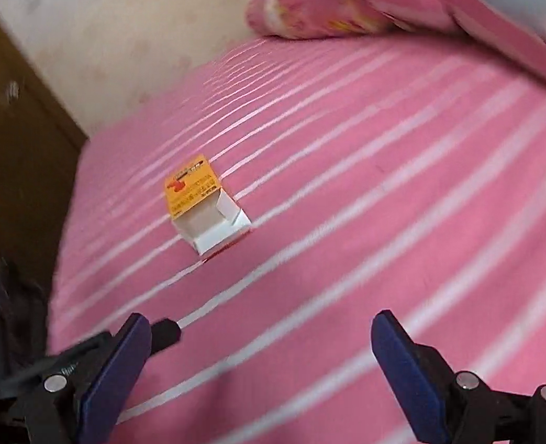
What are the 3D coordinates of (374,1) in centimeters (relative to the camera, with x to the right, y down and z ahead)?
(19.8, -42.4, 49.4)

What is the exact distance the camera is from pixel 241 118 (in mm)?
555

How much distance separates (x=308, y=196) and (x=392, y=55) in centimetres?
41.5

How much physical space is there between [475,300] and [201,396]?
0.213 meters

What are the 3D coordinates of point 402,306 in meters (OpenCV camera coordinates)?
(0.093, 0.060, 0.213)

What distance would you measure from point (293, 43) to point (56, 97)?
1.113 metres

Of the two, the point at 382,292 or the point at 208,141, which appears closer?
the point at 382,292

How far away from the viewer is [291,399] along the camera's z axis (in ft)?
0.633

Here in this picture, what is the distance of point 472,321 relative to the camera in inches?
7.10

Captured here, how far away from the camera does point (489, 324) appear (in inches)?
6.80

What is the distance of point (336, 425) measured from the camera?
169mm

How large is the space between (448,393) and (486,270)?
6.90 inches

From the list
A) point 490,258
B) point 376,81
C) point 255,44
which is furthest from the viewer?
point 255,44

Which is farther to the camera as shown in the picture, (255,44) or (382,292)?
(255,44)

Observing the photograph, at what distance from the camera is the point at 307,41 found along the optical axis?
831mm

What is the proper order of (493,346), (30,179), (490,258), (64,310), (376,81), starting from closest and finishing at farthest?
(493,346) < (490,258) < (64,310) < (376,81) < (30,179)

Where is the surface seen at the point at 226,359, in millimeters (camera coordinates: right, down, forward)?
(-36, 107, 235)

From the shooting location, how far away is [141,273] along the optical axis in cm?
34.7

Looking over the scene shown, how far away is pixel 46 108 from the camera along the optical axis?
117.1 cm

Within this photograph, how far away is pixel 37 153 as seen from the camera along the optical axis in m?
1.248

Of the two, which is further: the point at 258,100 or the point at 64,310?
the point at 258,100

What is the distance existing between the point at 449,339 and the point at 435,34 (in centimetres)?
67.5

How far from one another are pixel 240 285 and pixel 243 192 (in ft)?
0.442
